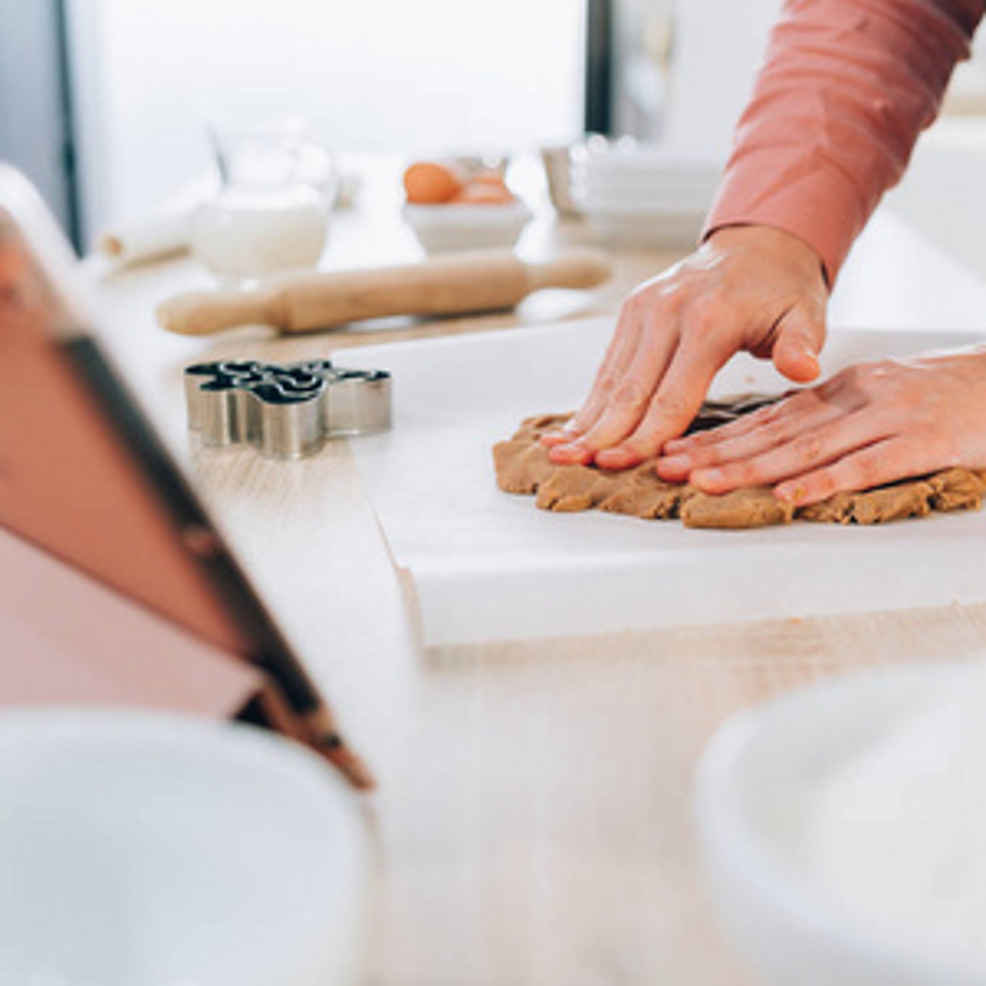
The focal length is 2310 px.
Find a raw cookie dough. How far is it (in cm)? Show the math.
Position in the image: (698, 504)
Edge pixels: (494, 465), (981, 497)
Apparent span = sqrt((981 - 494)**2 + (497 - 465)**2) = 488 px
True span ~ 25.4 cm
Depth = focal length * true span / apparent span = 2310 * 25.4 / 488 = 120.2 cm
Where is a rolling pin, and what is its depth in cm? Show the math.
Position in the image: (382, 290)
Edge pixels: (159, 317), (609, 267)
Apparent span = sqrt((609 - 159)**2 + (317 - 267)**2) = 453 px
True span ~ 30.6 cm
Depth = focal length * true span / apparent span = 2310 * 30.6 / 453 = 156.0 cm
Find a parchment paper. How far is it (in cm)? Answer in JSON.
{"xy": [780, 566], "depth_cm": 110.6}
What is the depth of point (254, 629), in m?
0.86
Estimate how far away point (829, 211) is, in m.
1.46
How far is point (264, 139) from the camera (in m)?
1.68
